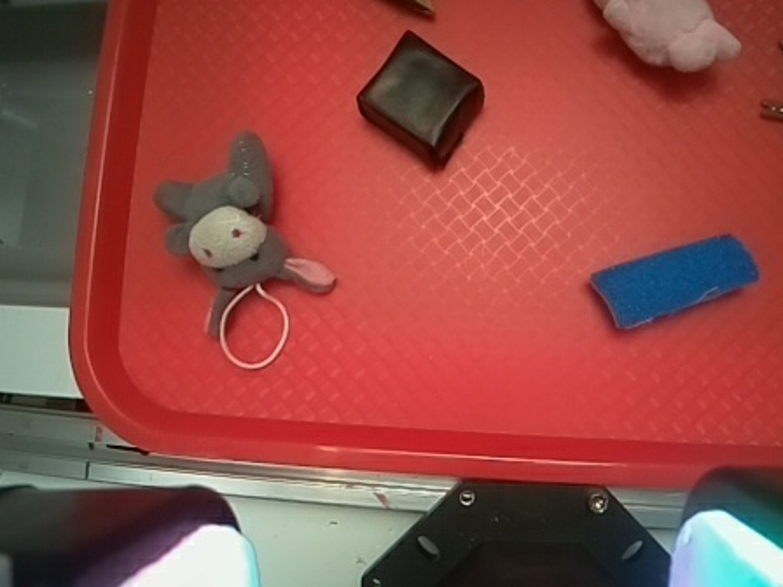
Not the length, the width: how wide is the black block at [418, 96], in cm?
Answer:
About 5.0 cm.
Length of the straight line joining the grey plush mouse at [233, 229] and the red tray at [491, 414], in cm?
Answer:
About 14.9 cm.
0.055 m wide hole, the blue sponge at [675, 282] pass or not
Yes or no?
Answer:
Yes.
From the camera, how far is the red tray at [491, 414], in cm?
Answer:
About 27.9 cm.
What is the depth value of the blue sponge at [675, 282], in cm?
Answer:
About 26.6 cm.
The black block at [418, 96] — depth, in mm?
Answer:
About 268 mm.
